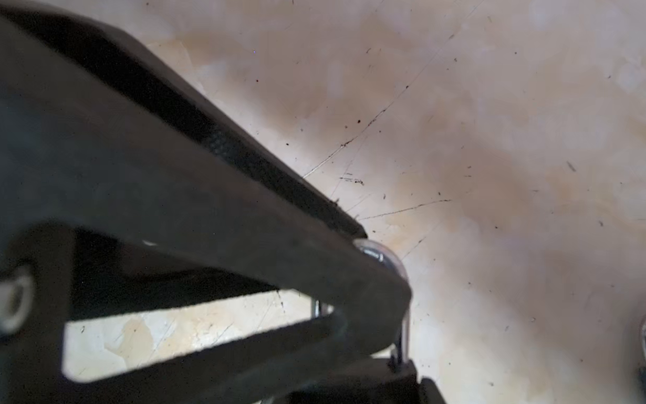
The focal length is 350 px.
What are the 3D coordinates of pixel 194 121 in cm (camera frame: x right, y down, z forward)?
(-2.9, -1.7, 8.3)

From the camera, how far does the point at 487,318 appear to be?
0.194m

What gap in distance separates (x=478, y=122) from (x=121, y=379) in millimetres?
213

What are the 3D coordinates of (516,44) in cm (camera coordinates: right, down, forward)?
(12.4, -9.3, 21.6)

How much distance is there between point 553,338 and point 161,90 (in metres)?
0.215

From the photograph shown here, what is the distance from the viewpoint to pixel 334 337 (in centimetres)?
6.8

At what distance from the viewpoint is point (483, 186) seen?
0.676 ft

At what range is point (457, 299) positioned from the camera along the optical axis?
0.199 metres

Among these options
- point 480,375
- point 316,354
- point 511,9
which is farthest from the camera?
point 511,9

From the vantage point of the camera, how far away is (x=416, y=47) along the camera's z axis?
9.04 inches

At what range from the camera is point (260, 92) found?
24.9 centimetres

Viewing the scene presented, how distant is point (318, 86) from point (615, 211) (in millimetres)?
193

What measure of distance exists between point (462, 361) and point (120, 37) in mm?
204

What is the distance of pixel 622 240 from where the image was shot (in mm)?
185

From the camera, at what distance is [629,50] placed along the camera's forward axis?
0.200m

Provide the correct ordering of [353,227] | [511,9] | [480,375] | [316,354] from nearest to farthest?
1. [316,354]
2. [353,227]
3. [480,375]
4. [511,9]

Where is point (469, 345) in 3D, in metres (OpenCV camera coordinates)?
(0.084, 0.076, 0.193)

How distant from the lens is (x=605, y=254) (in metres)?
0.186

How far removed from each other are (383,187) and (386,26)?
105 millimetres

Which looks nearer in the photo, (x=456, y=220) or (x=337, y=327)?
(x=337, y=327)

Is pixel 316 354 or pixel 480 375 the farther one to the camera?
pixel 480 375

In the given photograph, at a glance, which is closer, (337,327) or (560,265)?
(337,327)

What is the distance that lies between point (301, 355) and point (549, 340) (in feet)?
0.593
